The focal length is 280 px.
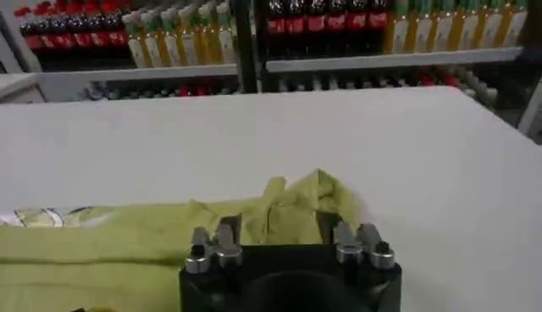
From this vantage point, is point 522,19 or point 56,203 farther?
point 522,19

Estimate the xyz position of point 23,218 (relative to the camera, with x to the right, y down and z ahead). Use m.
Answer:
(-0.292, 0.066, 0.323)

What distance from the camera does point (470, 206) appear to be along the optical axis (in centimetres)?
30.3

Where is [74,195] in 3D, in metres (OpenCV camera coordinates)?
(-0.260, 0.044, 0.361)

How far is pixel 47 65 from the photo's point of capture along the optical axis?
3.781 feet

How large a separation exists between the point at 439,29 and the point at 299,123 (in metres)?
0.809

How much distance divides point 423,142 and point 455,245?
194 mm

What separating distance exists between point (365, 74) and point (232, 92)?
600 mm

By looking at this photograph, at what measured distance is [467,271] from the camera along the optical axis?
0.787 feet

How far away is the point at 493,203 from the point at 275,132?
0.998ft

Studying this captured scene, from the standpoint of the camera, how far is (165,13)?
1.033 meters

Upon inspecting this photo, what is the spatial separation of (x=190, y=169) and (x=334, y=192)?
204 millimetres

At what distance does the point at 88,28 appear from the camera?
1.067 m

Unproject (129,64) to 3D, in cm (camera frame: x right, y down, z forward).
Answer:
(-59.0, -39.2, 113.1)

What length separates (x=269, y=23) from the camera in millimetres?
1001

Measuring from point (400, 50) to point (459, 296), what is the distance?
38.98 inches

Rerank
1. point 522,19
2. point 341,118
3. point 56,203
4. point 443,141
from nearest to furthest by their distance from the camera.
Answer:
point 56,203
point 443,141
point 341,118
point 522,19

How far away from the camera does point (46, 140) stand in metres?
0.497

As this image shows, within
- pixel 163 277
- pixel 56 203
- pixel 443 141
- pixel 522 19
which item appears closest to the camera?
pixel 163 277

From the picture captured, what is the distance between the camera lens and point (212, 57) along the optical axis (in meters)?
1.089

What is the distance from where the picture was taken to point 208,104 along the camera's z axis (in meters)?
0.586

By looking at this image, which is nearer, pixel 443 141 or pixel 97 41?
pixel 443 141

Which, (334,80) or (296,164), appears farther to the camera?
(334,80)
